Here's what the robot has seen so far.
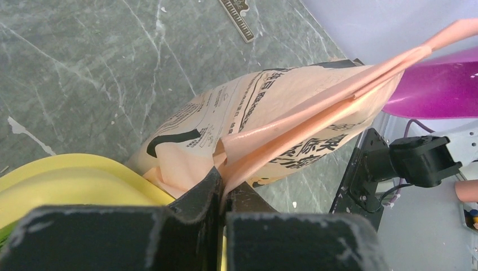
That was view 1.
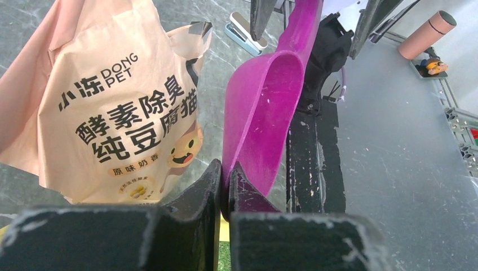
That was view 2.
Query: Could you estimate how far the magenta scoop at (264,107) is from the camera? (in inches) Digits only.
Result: 7.3
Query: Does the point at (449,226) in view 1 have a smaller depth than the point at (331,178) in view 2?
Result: Nope
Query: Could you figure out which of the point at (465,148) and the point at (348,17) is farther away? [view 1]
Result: point at (348,17)
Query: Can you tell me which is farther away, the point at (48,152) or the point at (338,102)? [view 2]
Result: point at (338,102)
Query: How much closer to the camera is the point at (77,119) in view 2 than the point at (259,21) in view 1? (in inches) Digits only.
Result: 12.9
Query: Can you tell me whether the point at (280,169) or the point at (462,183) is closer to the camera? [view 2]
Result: point at (280,169)
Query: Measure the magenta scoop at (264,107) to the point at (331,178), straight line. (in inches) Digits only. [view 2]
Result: 13.5
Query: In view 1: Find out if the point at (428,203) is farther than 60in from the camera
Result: Nope
